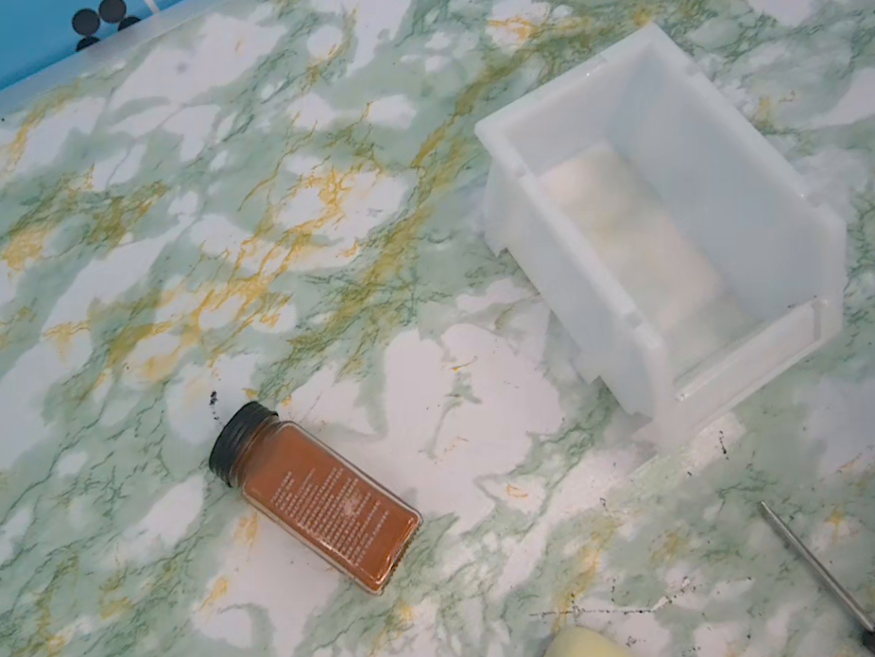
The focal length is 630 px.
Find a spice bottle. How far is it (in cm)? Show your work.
Pixel: (311, 492)
Endpoints: (225, 428), (401, 557)
Size in pixels = √((401 - 225)² + (557 - 428)²) = 218 px
Physical size ≈ 10.4 cm
Distance from the camera = focal length × physical size / size in pixels = 630 × 10.4 / 218 = 30.1 cm
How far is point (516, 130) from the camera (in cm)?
34.1
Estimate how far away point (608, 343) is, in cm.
32.7
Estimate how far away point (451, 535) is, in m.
0.340
